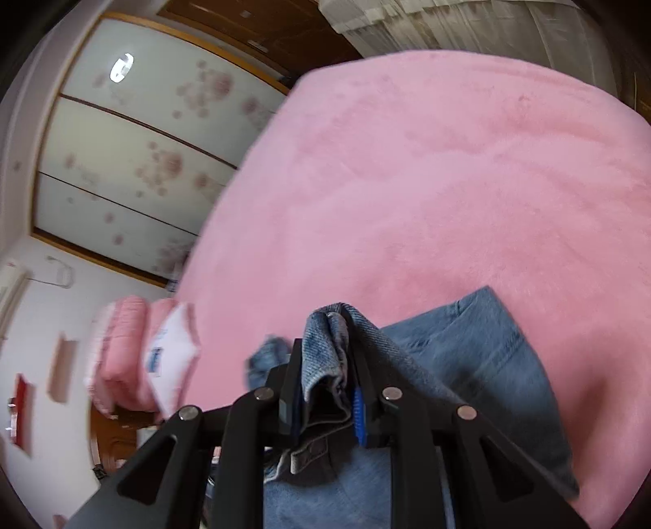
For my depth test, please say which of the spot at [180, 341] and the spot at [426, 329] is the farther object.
the spot at [180, 341]
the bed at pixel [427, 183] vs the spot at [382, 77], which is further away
the spot at [382, 77]
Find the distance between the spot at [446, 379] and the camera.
7.5 in
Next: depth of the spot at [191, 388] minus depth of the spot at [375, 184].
15.7 in
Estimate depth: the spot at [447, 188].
9.7 in
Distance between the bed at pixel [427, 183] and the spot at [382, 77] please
14.2 in
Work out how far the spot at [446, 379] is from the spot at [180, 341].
36.6 in
